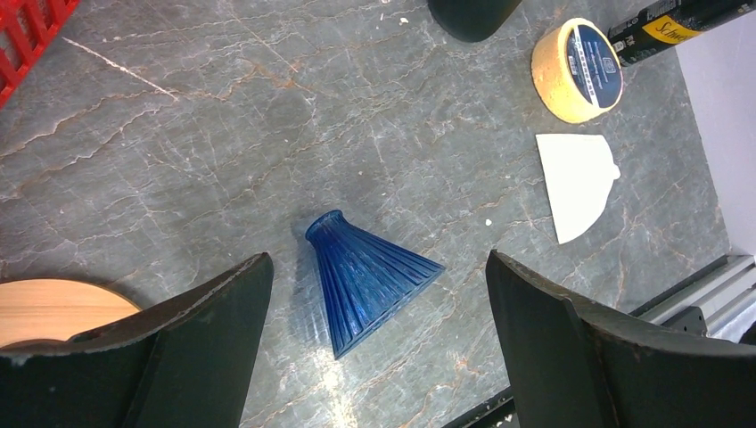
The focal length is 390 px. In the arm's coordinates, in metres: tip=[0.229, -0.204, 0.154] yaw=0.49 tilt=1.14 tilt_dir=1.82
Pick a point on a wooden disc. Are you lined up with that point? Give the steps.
Wooden disc: pixel (51, 308)
Where the gripper would land if lowered vertically: (289, 277)
Error right in the image ~ -0.125 m
Error up in the image ~ -0.018 m
Image right, in the arm's axes = (cos(yaw), sin(yaw)) = (cos(0.49), sin(0.49)) = (0.882, 0.471)
Image up, in the arm's axes = (-sin(yaw), cos(yaw)) = (-0.471, 0.882)
Move = error right * image right + error up * image up = -0.125 * (0.882, 0.471) + (-0.018) * (-0.471, 0.882) = (-0.102, -0.075) m
New position = tip + move = (0.229, -0.204) + (-0.102, -0.075) = (0.127, -0.279) m
Length of the move = sqrt((-0.102)**2 + (-0.075)**2) = 0.127 m
Lined up (within 0.02 m)? 0.127 >= 0.02, so no
